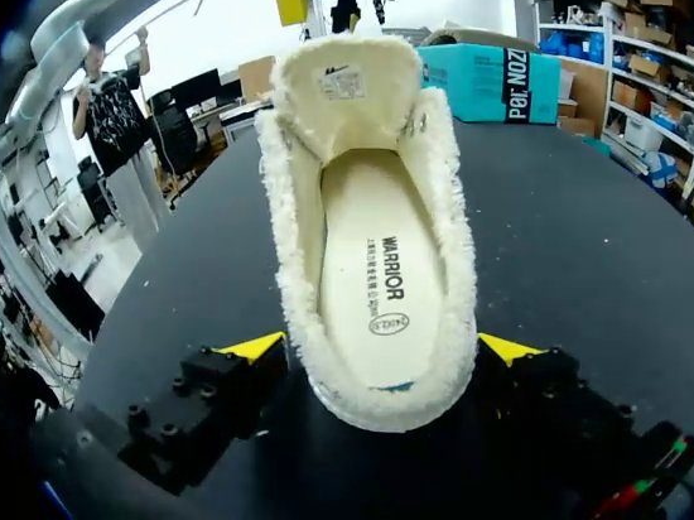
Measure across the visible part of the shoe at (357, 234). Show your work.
Physical span ≈ 7.7 cm
Endpoints: (276, 246), (466, 219)
Span in pixels = sqrt((466 - 276)^2 + (246 - 219)^2) = 192 px
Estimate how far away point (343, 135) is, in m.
0.17
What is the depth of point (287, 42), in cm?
228.8
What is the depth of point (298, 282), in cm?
9.7
